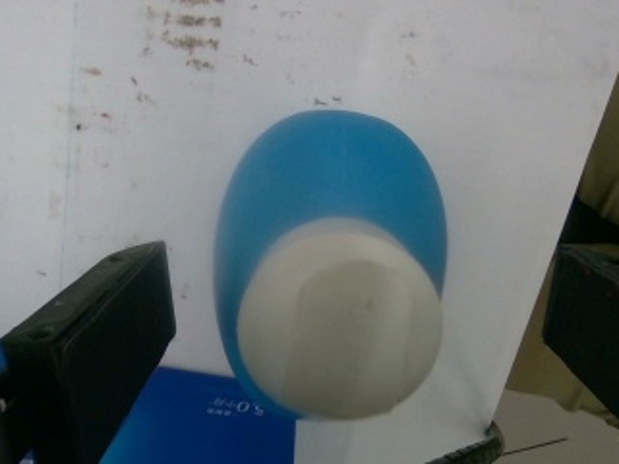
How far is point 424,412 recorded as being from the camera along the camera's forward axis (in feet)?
0.94

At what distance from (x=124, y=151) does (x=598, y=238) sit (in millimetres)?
487

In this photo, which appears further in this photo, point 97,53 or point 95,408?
point 97,53

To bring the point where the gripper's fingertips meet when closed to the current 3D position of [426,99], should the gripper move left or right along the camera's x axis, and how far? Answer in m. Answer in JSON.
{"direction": "right", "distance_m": 0.054}

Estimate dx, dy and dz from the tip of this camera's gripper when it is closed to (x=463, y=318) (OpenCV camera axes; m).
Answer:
(0.087, 0.049, 0.156)

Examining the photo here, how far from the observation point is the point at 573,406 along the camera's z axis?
17.01 inches

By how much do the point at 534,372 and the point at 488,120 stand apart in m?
0.30

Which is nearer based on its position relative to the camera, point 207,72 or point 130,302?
point 130,302

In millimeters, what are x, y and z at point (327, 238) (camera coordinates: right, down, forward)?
(3, 1, 61)

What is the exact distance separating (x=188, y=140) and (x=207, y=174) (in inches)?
0.88

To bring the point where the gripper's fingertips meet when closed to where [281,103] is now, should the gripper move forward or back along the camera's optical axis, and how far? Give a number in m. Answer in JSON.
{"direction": "forward", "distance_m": 0.123}

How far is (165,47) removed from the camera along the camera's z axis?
227mm

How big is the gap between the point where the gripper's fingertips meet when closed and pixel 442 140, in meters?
0.16

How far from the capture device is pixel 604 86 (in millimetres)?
234

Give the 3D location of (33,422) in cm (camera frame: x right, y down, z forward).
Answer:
(-4.2, 2.9, 6.3)

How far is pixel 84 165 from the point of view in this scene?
0.798 ft

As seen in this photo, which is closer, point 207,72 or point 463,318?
point 207,72

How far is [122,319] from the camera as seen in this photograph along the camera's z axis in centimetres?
7.7

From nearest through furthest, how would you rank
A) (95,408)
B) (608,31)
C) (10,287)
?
1. (95,408)
2. (608,31)
3. (10,287)

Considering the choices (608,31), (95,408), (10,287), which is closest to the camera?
(95,408)

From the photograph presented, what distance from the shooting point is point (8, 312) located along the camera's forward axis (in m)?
0.27

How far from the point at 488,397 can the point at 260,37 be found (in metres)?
0.27

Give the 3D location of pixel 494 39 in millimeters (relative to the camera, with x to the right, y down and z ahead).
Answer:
(101, -106, 227)

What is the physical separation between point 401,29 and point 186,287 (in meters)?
0.20

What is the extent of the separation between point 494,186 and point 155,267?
0.705 ft

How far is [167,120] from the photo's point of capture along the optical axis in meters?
0.24

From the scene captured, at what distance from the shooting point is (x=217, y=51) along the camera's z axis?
22.8 cm
